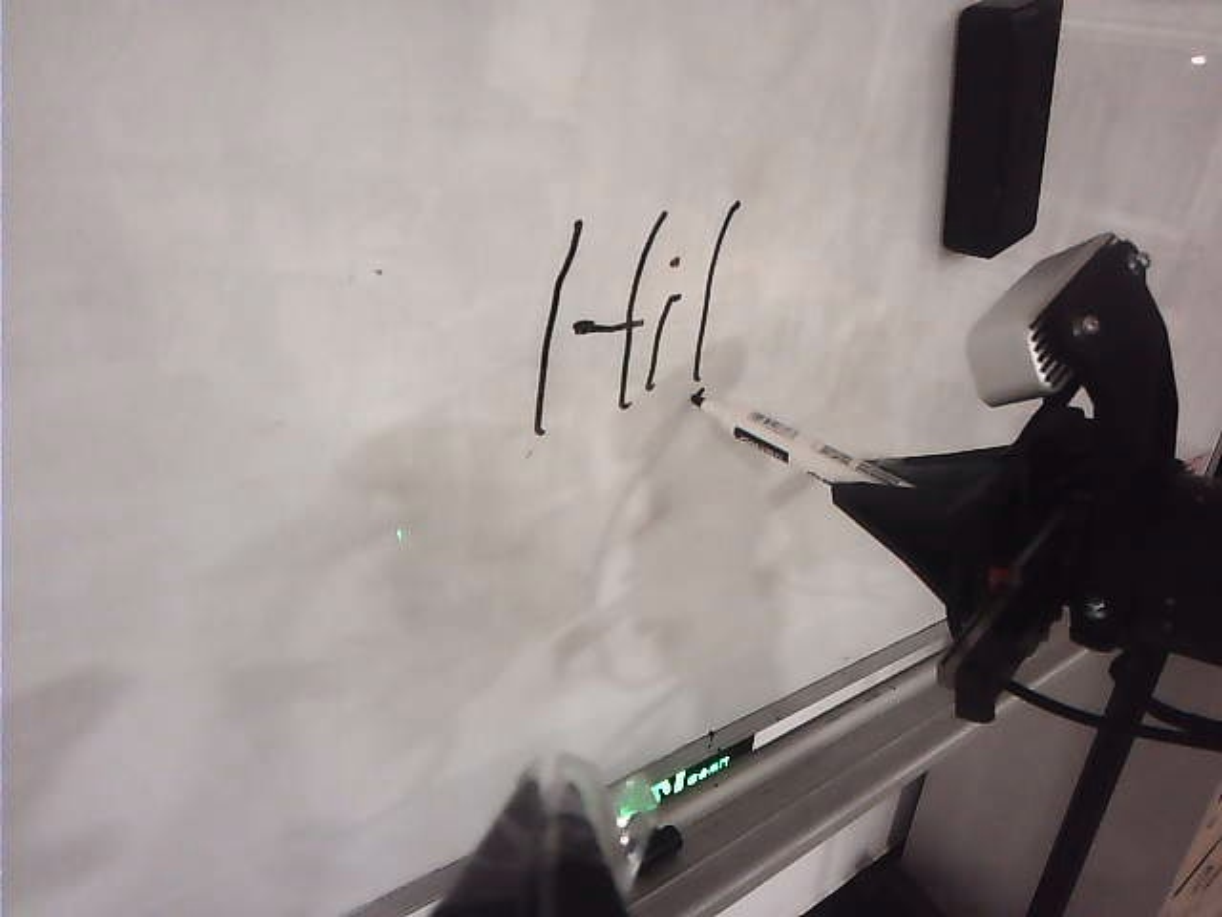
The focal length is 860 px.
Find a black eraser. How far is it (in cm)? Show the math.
Pixel: (1003, 125)
Endpoints: (949, 122), (1046, 132)
Size in the image = √((1046 − 949)² + (132 − 122)²) = 98 px
Actual size ≈ 4.8 cm
Depth = focal length × actual size / size in the image = 860 × 4.8 / 98 = 42.1 cm
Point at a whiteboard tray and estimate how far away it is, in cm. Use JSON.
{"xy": [841, 755], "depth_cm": 59.0}
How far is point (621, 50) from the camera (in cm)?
30.2
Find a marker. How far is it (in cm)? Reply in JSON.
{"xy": [793, 446], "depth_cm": 36.7}
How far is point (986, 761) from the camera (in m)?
1.41
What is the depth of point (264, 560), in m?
0.29
